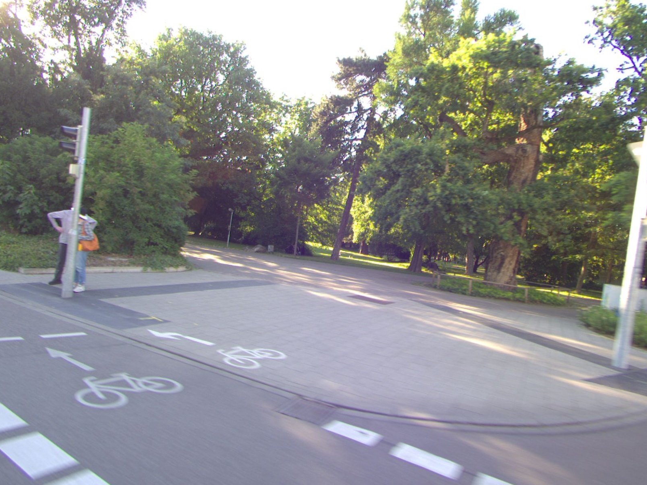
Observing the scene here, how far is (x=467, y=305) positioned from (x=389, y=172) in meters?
7.88

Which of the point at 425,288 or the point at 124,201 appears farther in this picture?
the point at 425,288

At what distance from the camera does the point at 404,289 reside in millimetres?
16351

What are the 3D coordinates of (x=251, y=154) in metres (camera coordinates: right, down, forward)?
(-5.91, -7.03, 33.62)

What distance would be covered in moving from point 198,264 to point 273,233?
994 inches

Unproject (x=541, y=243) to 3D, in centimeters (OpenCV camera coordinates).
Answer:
(2413, 8, 4300)

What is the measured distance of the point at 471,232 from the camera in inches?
599

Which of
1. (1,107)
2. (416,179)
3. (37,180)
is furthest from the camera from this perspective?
(416,179)

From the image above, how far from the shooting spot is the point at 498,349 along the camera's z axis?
23.4 feet

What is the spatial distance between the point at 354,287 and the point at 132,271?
24.3 feet

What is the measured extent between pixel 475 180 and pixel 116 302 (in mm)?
14168

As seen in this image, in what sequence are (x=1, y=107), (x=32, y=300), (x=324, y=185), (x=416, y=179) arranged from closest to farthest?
(x=32, y=300)
(x=1, y=107)
(x=416, y=179)
(x=324, y=185)

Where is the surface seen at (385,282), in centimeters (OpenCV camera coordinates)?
(297, 185, 1885)

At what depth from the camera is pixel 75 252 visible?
305 inches

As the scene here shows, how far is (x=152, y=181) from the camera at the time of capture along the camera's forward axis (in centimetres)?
1302

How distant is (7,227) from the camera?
12.3m

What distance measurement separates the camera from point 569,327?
1127cm

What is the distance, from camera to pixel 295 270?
19.4 meters

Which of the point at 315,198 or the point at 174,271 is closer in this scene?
the point at 174,271

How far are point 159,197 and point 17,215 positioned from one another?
373cm

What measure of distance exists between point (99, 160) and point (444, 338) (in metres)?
11.7

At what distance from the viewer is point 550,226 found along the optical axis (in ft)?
55.9

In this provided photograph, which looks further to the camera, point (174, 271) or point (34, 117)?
point (34, 117)
